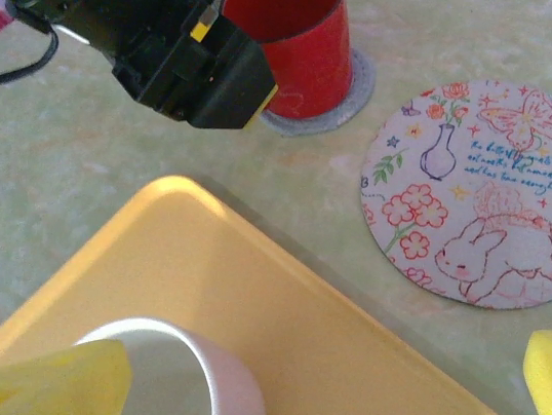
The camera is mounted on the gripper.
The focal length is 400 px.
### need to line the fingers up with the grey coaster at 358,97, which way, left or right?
right

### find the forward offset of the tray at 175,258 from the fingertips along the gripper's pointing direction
17.7 centimetres

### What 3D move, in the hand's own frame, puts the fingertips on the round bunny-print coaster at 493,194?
11.8 centimetres right, then 4.1 centimetres down, then 18.1 centimetres forward

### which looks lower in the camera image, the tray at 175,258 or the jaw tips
the jaw tips

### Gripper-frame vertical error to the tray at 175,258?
9.0 centimetres down

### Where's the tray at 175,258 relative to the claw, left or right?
left

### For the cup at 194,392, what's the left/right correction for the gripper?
7.6 centimetres left

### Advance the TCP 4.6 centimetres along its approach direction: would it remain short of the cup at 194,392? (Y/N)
Y

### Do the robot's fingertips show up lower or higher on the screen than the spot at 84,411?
higher

